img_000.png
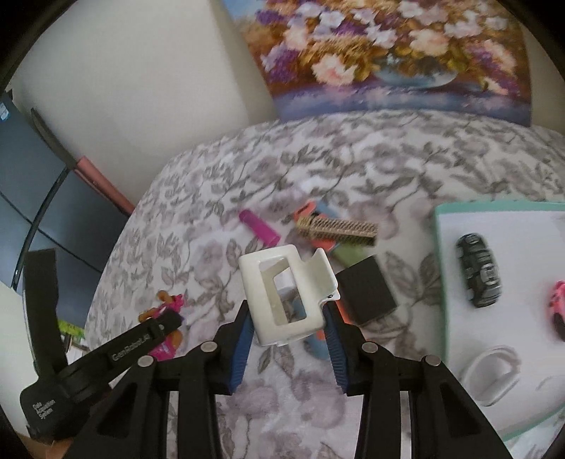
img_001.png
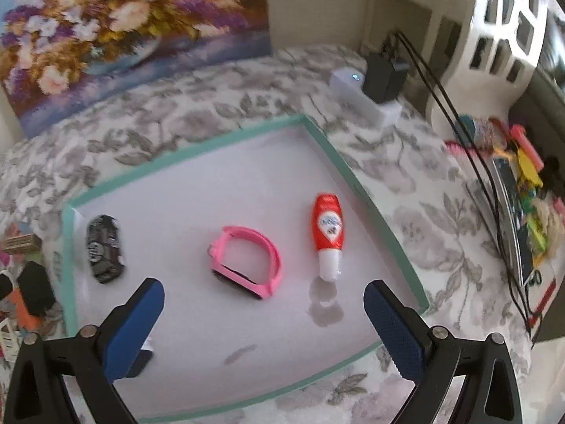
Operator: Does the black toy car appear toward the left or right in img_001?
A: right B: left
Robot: B
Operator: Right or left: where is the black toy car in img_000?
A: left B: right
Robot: B
